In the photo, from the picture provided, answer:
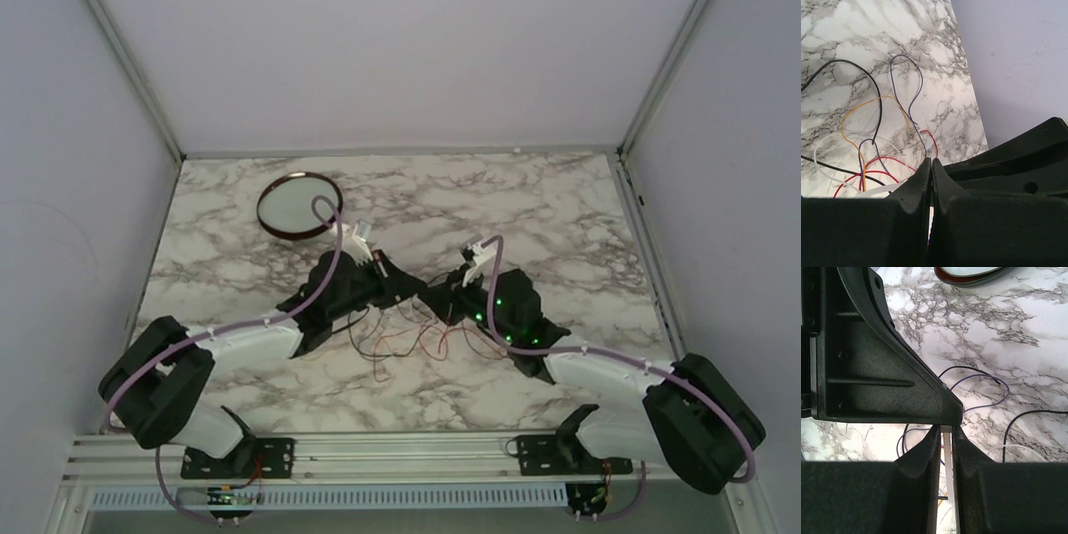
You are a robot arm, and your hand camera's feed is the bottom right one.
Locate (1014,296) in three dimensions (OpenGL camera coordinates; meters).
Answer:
(0.134, 0.176, -0.357)

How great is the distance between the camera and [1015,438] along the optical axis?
25.5cm

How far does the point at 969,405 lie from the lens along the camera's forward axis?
0.304 metres

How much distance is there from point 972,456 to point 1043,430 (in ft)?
0.638

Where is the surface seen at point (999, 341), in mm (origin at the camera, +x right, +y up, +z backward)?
(100, 90, -329)

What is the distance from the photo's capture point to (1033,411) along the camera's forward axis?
0.853 feet

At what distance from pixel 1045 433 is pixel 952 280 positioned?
328 mm

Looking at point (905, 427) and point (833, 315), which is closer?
point (833, 315)

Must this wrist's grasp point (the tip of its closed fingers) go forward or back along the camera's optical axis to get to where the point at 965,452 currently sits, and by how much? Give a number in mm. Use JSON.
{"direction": "back", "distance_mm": 58}

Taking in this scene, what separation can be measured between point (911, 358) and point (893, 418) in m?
0.037

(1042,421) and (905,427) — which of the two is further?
(905,427)

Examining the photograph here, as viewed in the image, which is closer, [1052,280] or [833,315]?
[833,315]

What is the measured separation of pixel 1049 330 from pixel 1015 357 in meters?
0.061

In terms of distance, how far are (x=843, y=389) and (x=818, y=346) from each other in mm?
28

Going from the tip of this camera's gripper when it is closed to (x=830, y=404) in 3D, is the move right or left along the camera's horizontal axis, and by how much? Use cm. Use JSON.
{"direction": "left", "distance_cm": 6.6}

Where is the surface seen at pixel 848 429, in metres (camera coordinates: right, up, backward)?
(-0.150, -0.051, -0.394)

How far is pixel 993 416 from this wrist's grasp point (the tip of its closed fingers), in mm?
150

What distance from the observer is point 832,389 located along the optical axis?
131 mm

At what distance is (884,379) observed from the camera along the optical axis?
0.133 m

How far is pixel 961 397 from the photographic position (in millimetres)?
316

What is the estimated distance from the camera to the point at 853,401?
0.455 feet

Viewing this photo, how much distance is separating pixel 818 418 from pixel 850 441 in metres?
0.265

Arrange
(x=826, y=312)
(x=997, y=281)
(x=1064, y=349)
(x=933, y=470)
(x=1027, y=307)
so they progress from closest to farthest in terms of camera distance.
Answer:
(x=933, y=470) → (x=826, y=312) → (x=1064, y=349) → (x=1027, y=307) → (x=997, y=281)

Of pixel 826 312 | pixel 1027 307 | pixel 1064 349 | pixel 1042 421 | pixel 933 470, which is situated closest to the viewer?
pixel 933 470

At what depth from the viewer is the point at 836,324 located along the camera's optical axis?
5.11 inches

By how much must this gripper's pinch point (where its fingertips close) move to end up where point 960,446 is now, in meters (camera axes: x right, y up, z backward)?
(0.006, -0.002, 0.051)

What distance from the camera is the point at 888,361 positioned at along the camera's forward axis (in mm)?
132
